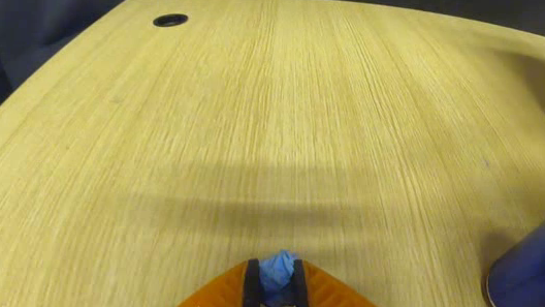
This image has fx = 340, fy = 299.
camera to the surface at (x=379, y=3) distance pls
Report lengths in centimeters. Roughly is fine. Around 49 cm.
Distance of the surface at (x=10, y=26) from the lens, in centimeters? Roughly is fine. Around 34 cm.
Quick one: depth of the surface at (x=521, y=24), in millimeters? Around 472 mm.
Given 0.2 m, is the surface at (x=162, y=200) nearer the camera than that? No.
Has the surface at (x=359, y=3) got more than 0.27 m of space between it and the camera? Yes.
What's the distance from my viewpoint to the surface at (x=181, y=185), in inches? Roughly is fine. Around 10 in.
